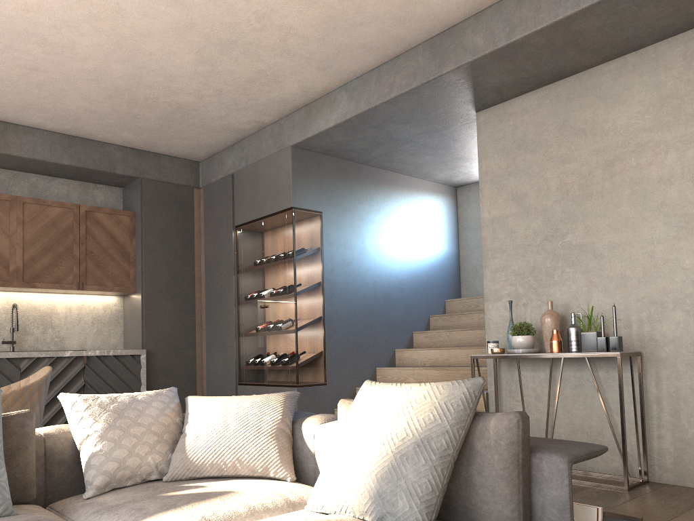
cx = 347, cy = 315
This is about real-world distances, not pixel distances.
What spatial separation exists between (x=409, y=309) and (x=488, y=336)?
5.74 ft

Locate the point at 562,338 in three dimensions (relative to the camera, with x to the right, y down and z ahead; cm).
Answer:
(152, 17, 422)

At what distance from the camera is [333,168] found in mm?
5776

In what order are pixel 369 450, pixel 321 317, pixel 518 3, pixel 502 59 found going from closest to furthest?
pixel 369 450 < pixel 518 3 < pixel 502 59 < pixel 321 317

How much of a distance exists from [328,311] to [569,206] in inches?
92.9

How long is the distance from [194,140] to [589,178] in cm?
386

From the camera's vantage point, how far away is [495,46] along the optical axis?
381cm

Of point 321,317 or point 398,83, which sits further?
point 321,317

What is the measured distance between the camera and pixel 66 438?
2392mm

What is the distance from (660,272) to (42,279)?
17.2 feet

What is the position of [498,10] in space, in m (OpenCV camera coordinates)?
(0.96, -1.93, 3.79)

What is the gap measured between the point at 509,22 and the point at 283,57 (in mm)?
1641

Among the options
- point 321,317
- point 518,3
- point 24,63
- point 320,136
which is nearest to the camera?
point 518,3

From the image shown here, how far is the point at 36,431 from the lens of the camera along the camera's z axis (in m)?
2.41

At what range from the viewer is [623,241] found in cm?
391

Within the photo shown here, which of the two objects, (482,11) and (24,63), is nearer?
(482,11)

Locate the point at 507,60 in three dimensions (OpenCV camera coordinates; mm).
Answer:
(1063, -1681, 3954)

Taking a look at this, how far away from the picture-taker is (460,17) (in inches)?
156

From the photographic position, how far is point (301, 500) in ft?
6.98

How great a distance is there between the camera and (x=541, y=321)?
4142 millimetres

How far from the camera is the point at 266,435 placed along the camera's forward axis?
7.91ft

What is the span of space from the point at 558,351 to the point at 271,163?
10.5 ft

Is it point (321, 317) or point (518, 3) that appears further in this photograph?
point (321, 317)
